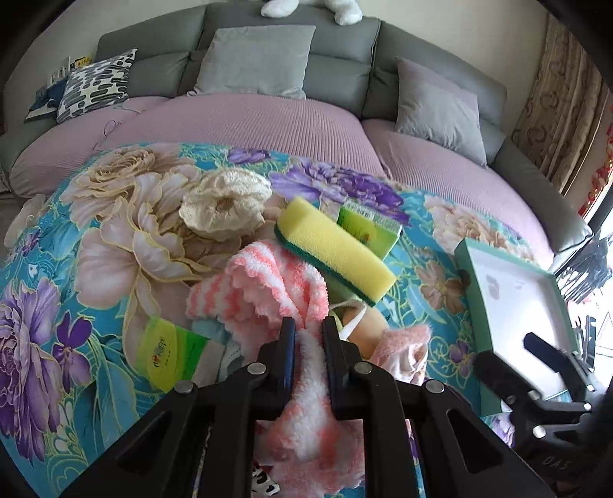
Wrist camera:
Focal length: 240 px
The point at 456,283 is 0.000 m above the work surface.
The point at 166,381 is 0.031 m above the work surface.
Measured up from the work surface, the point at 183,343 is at 0.038 m.
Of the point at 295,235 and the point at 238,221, the point at 238,221 is lower.
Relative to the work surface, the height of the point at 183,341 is 0.038 m.
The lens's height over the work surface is 0.179 m.
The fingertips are 0.056 m off the work surface.
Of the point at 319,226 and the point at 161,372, the point at 319,226 is higher.
